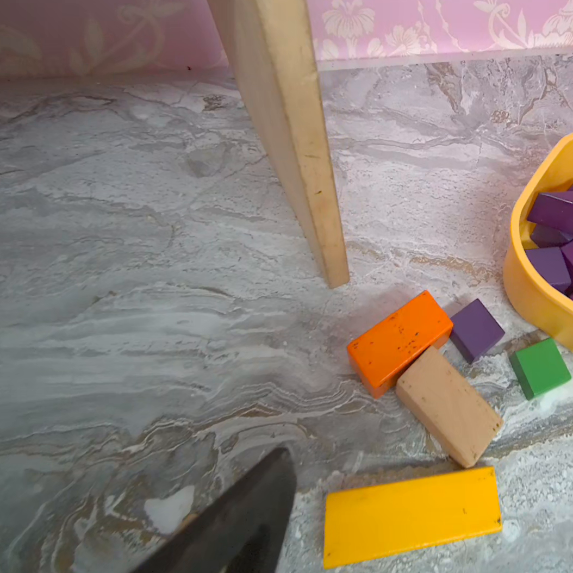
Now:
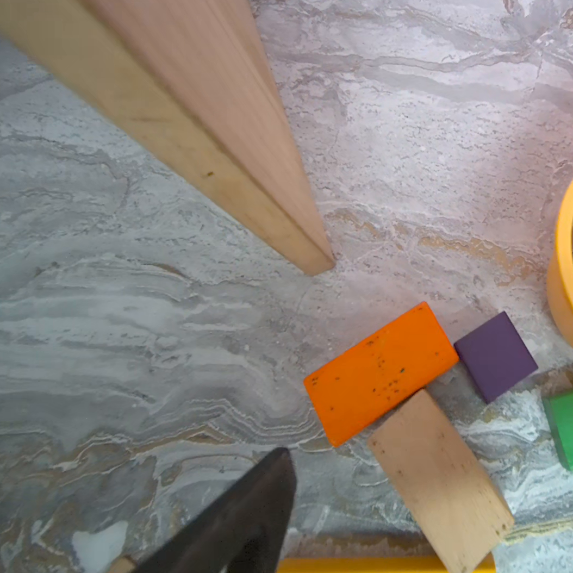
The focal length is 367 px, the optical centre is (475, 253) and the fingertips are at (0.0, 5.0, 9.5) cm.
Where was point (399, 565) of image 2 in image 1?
[425, 474]
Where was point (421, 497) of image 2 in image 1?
[440, 412]
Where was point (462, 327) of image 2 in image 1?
[450, 311]
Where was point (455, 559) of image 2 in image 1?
[467, 449]
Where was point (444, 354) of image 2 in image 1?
[444, 322]
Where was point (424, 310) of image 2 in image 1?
[426, 295]
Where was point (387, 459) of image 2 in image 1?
[413, 391]
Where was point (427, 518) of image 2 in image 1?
[445, 425]
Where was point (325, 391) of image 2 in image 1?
[363, 351]
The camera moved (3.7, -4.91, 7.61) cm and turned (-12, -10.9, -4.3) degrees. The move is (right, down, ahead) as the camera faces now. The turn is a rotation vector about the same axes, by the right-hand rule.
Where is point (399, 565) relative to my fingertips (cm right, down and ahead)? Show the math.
Match in image 1: (425, 474)
Lens distortion: small
Without the rotation = (425, 474) rotated by (12, 10.9, 4.3) degrees = (485, 377)
Shift in y = 377 − 565 = -188 px
Pixels from centre = 377 − 253 = 124 px
Depth = (focal length × move down − pixels from centre × move ahead) / shift = (367 × (-4.91) − 124 × 7.61) / (-188) = (-1801.97 − 943.64) / (-188) = -2745.61 / (-188) = 14.6 cm
Right of the camera ≈ -3.0 cm
Down from the camera ≈ 11.7 cm
From the fingertips = (right, down, depth) − fingertips = (-3.0, 11.7, 14.6) − (0.0, 5.0, 9.5) = (-3.0, 6.7, 5.1) cm
Would the fingertips close on that exact spot? no
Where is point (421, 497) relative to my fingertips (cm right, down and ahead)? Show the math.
Match in image 1: (440, 412)
Lens distortion: small
Without the rotation = (440, 412) rotated by (12, 10.9, 4.3) degrees = (502, 327)
Shift in y = 327 − 497 = -170 px
Pixels from centre = 327 − 253 = 74 px
Depth = (focal length × move down − pixels from centre × move ahead) / shift = (367 × (-4.91) − 74 × 7.61) / (-170) = (-1801.97 − 563.14) / (-170) = -2365.11 / (-170) = 13.9 cm
Right of the camera ≈ -2.0 cm
Down from the camera ≈ 8.7 cm
From the fingertips = (right, down, depth) − fingertips = (-2.0, 8.7, 13.9) − (0.0, 5.0, 9.5) = (-2.0, 3.7, 4.4) cm
Would the fingertips close on that exact spot? no
